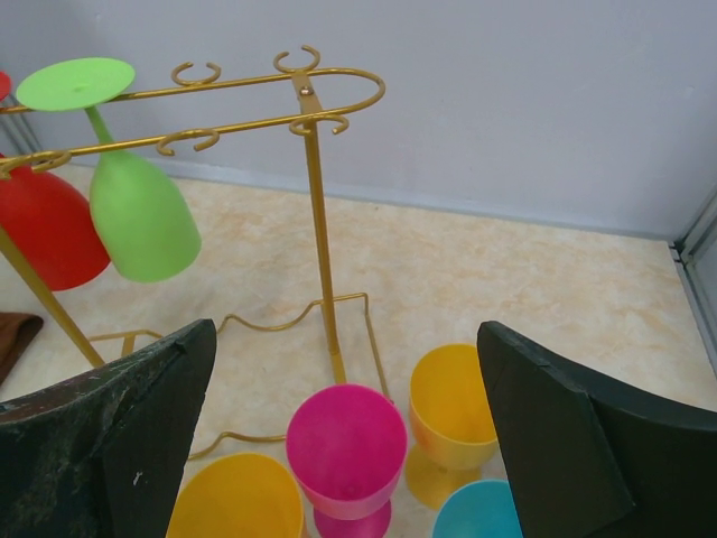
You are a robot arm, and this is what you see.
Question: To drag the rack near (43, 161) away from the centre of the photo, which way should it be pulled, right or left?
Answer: Left

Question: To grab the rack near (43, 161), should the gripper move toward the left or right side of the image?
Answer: Left

